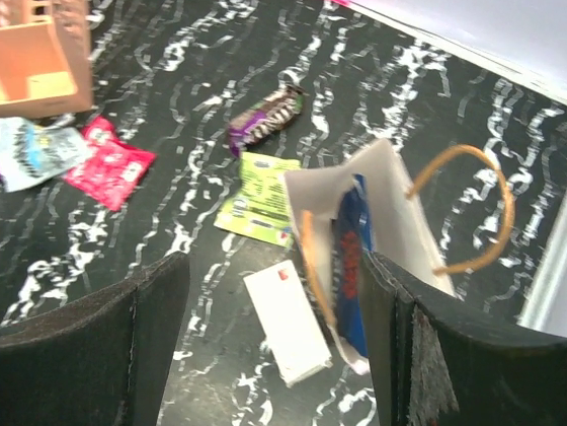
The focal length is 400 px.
Query: What is the distance between the camera and point (245, 9)?
Result: 55.0 cm
Query: the camera and point (92, 15) more than 20 cm apart? Answer yes or no.
Result: Yes
Query: Say how far point (449, 162) is from point (92, 15).
Result: 51.9 cm
Query: Between point (260, 307) and point (449, 162), which is further from where the shot was taken?
Result: Point (449, 162)
Query: Where along the depth axis is point (119, 95), counting from the camera?
Result: 52.4 cm
Query: Is point (536, 173) at less than 100 cm from the camera? Answer yes or no.
Result: Yes
